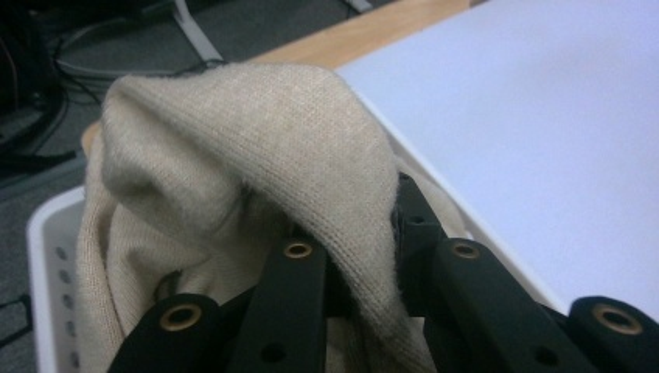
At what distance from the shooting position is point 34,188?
1162mm

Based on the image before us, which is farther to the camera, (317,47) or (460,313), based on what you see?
(317,47)

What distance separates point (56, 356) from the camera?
0.147 meters

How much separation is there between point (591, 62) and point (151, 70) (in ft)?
5.029

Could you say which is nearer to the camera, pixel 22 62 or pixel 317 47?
pixel 317 47

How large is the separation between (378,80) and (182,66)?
133.6cm

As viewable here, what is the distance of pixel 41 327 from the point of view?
15.1 cm

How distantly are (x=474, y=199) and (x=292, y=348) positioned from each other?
0.878 ft

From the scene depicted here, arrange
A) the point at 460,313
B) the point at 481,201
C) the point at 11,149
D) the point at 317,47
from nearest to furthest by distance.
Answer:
1. the point at 460,313
2. the point at 481,201
3. the point at 317,47
4. the point at 11,149

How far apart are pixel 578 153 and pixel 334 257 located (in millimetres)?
331

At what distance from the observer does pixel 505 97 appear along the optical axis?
35.6 cm

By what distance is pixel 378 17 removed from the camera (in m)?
0.468

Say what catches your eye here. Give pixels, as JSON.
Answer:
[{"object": "rounded peak", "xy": [257, 146]}]

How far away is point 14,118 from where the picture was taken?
49.09 inches

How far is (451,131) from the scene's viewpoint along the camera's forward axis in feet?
1.079

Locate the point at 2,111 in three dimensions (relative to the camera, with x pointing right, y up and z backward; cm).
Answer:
(-119.5, 27.7, -122.6)

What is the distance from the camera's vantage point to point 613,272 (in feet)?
0.815

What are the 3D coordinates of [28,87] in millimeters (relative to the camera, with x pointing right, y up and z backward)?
(-1119, 368, -1245)
